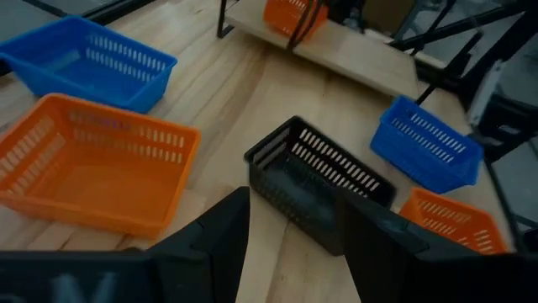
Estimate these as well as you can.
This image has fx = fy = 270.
Should a centred tool travel towards or away from the right side of the frame to grab the orange basket at <452, 219>?
A) towards B) away from
-> A
Turn this picture through a half turn: is the blue basket at <400, 139> then on the right or left of it?
A) right B) left
-> B
